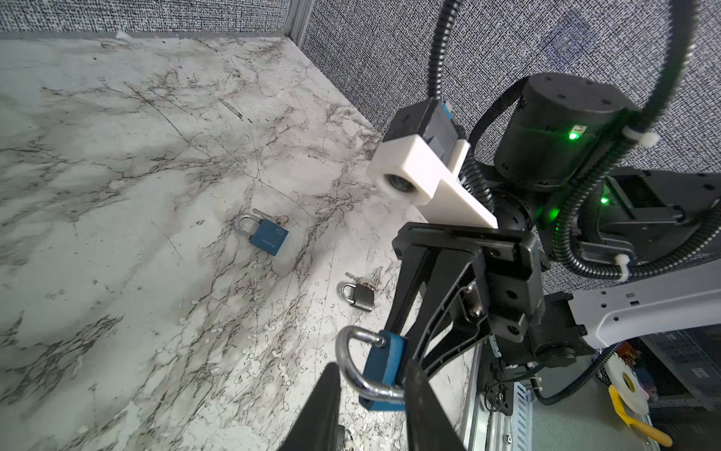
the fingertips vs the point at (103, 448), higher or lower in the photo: Higher
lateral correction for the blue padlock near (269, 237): Left
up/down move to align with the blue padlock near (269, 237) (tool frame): 6 centimeters down
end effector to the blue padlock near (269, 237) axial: 22 centimeters
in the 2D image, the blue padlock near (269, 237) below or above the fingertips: Above
